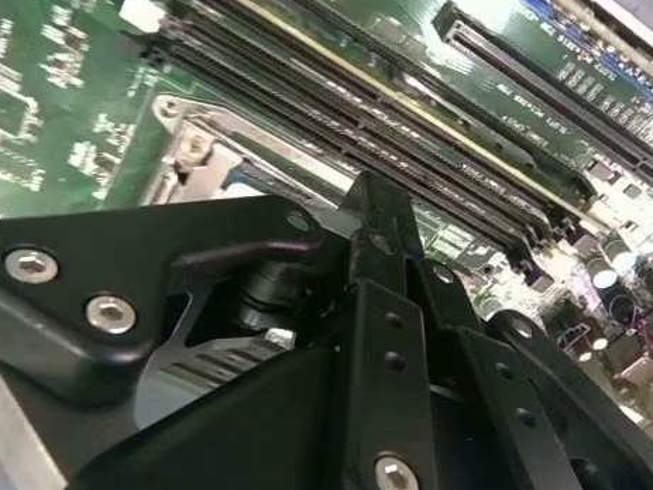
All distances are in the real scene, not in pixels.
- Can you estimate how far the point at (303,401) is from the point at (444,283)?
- ~2.1 inches
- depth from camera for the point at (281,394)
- Roughly 3.0 inches from the viewpoint.
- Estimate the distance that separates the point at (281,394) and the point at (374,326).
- approx 0.8 inches
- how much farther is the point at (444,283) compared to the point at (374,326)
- It's 1.3 inches deeper.
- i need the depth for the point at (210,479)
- I'd say 2.4 inches.
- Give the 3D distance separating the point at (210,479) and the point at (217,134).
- About 5.3 inches, straight-line.
